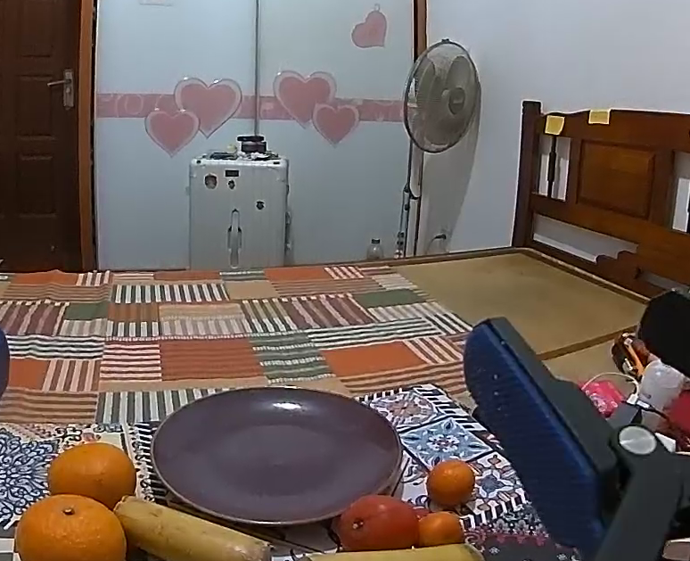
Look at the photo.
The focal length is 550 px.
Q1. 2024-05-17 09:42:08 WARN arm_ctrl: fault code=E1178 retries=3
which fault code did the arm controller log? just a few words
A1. Fault code E1178

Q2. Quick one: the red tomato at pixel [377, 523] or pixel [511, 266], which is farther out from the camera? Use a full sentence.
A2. Checking pixel [511, 266] against the red tomato at pixel [377, 523], the farther from the camera turns out to be pixel [511, 266].

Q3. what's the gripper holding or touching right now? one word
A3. Nothing

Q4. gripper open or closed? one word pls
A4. Open

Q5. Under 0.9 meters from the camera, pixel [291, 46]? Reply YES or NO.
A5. NO

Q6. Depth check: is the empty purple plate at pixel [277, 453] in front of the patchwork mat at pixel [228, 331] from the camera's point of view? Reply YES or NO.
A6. YES

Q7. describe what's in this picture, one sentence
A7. A dark purple plate sits on patterned fabric with oranges, a red fruit and long yellow items around it, with a blue-padded gripper at the right and a bedroom with a standing fan, a white suitcase and a wooden headboard behind.

